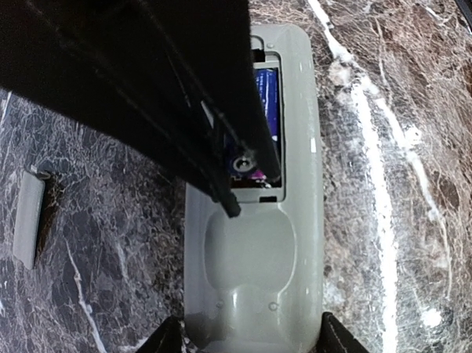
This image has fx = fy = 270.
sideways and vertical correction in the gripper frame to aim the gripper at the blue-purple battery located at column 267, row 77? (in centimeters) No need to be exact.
1 cm to the right, 9 cm up

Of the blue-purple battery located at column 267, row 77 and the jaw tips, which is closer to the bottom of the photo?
the jaw tips

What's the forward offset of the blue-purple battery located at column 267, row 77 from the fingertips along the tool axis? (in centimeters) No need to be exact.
about 4 cm

